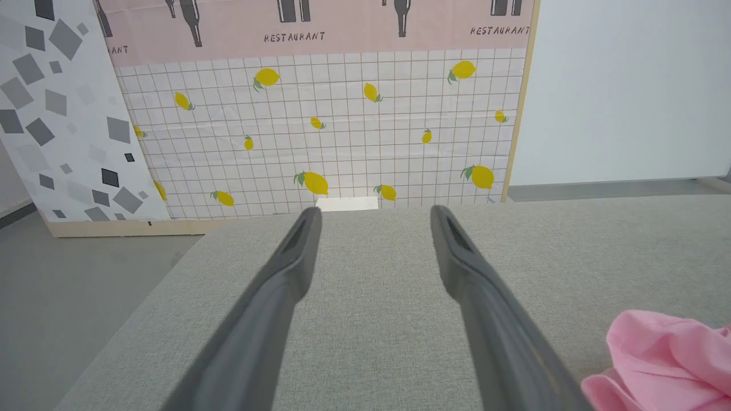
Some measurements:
As for the spot at pixel x=539, y=195 and the spot at pixel x=236, y=13, the farther away is the spot at pixel x=539, y=195.
The spot at pixel x=530, y=215 lies at roughly 422 millimeters from the camera.
From where the picture was taken, the spot at pixel x=223, y=266 is about 375 millimeters away.
The spot at pixel x=255, y=75 lies at roughly 786 millimeters from the camera.
The vector from the spot at pixel x=530, y=215 to the spot at pixel x=236, y=13 has a length of 820 millimeters.
The estimated depth of the spot at pixel x=140, y=236 from the camera is 1054 millimeters.
The spot at pixel x=251, y=146 lies at roughly 880 millimeters from the camera.
